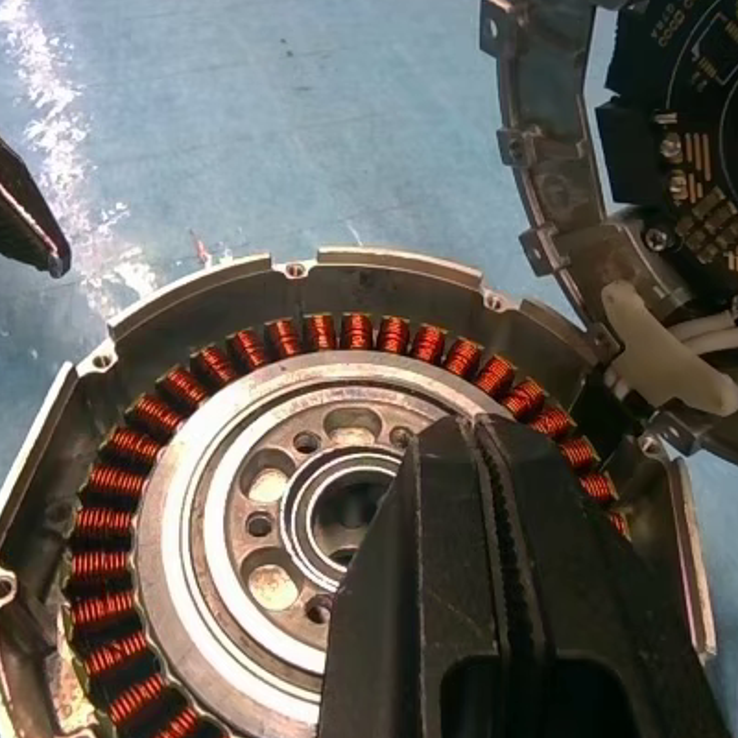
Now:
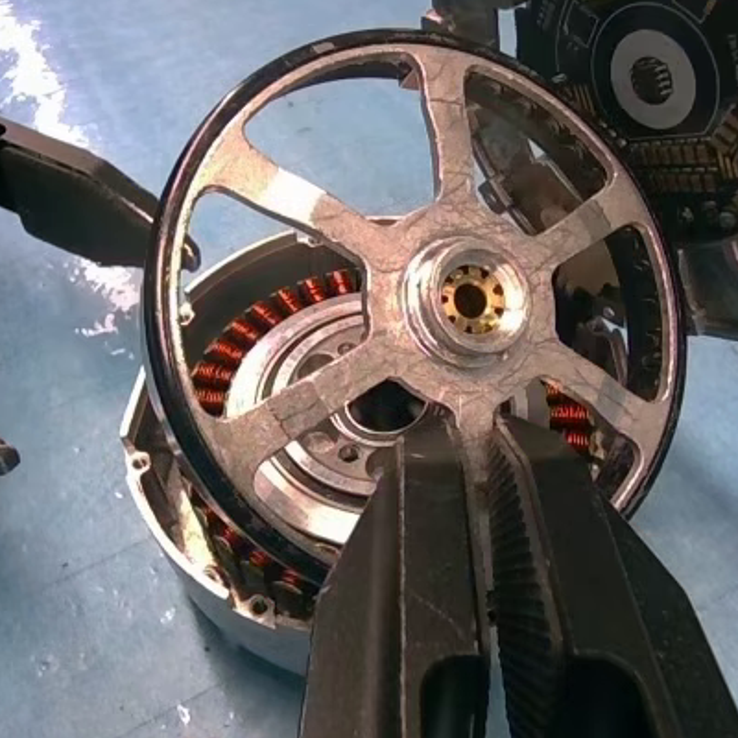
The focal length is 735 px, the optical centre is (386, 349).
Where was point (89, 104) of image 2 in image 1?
[41, 7]
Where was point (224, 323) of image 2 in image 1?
[157, 373]
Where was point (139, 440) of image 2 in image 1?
[7, 544]
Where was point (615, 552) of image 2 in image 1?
on the gripper
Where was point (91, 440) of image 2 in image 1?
out of view
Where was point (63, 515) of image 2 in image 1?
out of view
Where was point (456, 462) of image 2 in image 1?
on the gripper
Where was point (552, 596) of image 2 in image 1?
on the gripper
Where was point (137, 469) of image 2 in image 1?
out of view
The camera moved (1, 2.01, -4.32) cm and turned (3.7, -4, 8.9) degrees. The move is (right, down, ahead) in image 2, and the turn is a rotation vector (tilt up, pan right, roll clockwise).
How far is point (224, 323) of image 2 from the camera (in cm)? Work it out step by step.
In image 1: (157, 373)
Lens distortion: small
Without the rotation = (157, 373) rotated by (-3.7, 4, -8.9) degrees = (221, 450)
Shift in y = 450 − 323 = 127 px
Pixels from centre = 450 − 349 = 101 px
Depth = (focal length × move down − pixels from centre × move ahead) ÷ shift = (735 × 2.01 − 101 × (-4.32)) ÷ 127 = (1477.35 − (-436.32)) ÷ 127 = 1913.67 ÷ 127 = 15.1 cm
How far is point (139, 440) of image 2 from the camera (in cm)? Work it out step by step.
In image 1: (7, 544)
Lens distortion: small
Without the rotation = (7, 544) rotated by (-3.7, 4, -8.9) degrees = (100, 641)
Shift in y = 641 − 440 = 201 px
Pixels from centre = 641 − 349 = 292 px
Depth = (focal length × move down − pixels from centre × move ahead) ÷ shift = (735 × 2.01 − 292 × (-4.32)) ÷ 201 = (1477.35 − (-1261.44)) ÷ 201 = 2738.79 ÷ 201 = 13.6 cm
